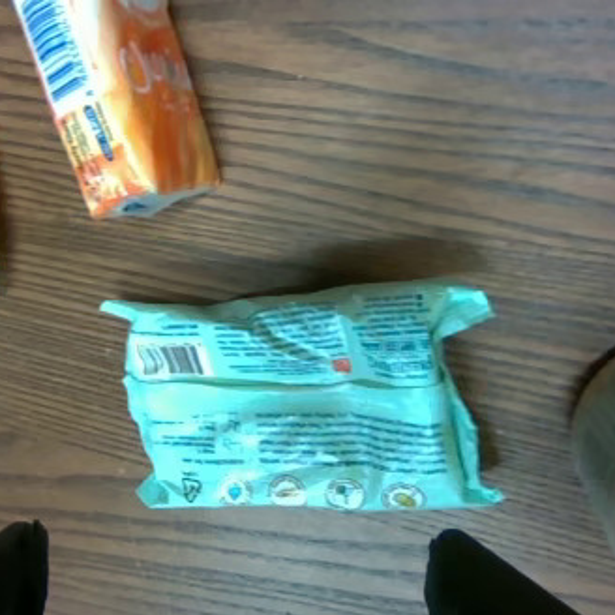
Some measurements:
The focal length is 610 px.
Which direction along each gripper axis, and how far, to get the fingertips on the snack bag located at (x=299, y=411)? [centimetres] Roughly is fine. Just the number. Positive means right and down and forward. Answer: (2, 3, 9)
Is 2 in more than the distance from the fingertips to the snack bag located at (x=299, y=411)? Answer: No
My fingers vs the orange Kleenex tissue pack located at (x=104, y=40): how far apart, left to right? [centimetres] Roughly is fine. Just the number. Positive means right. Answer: -4
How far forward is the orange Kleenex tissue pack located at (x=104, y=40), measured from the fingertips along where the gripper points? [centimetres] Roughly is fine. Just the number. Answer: 10
